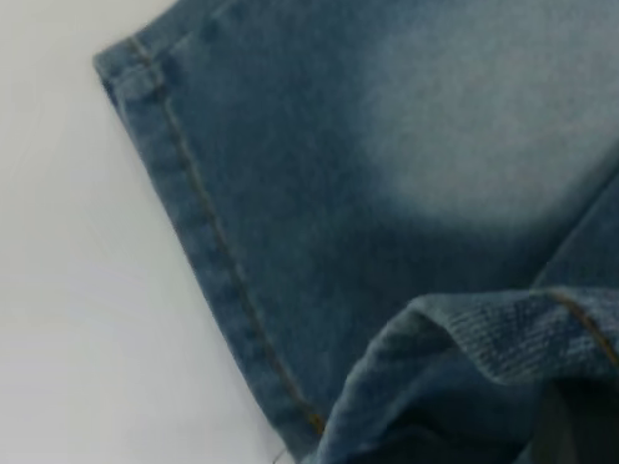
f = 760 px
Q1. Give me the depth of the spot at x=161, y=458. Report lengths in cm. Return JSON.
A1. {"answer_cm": 29.7}

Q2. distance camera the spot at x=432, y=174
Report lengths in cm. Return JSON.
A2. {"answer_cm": 28.9}

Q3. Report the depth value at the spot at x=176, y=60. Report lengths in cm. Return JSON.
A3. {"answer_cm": 30.6}

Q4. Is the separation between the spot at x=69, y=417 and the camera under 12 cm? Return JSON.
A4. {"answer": false}

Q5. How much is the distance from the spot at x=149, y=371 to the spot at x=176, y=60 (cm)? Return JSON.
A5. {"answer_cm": 12.3}

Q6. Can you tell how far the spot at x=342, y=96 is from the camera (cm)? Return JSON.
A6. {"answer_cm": 29.6}

